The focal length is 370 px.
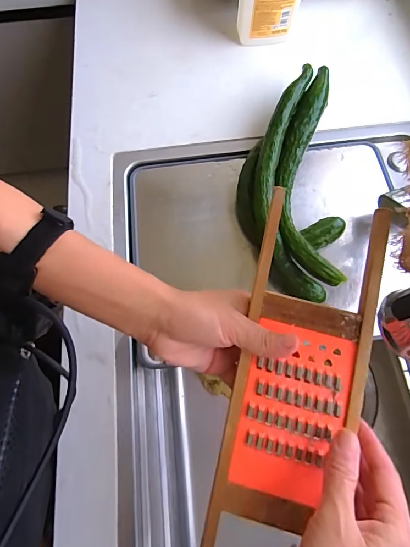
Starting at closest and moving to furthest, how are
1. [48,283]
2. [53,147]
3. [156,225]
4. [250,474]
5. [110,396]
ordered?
[48,283]
[250,474]
[110,396]
[156,225]
[53,147]

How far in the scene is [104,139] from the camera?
0.49m

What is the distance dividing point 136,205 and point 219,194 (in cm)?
11.4

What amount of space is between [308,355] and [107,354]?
23.1 cm

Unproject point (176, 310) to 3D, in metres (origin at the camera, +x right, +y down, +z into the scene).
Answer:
(-0.022, 0.022, 0.302)

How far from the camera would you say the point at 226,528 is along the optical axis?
0.58 meters

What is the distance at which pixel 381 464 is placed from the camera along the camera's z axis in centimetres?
31.3

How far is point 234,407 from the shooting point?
0.33 metres

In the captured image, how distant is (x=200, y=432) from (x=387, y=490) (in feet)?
1.62

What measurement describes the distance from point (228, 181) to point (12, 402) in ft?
1.10

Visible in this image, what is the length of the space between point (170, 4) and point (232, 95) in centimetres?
25.2

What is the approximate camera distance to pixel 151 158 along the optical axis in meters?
0.50

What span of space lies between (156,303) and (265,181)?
22.0 cm

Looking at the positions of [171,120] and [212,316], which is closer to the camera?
[212,316]

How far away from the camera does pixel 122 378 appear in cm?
47.0

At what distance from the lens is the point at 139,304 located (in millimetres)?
304

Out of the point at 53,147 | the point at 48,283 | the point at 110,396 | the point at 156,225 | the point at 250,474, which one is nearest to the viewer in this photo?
the point at 48,283

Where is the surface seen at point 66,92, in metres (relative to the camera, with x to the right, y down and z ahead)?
(-0.393, -0.517, 0.945)

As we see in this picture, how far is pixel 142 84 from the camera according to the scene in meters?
0.52

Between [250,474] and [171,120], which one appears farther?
[171,120]

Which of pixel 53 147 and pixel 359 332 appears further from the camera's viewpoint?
pixel 53 147

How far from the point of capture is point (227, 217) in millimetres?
488

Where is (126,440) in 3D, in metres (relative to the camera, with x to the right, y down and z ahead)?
(-0.084, 0.165, 0.457)
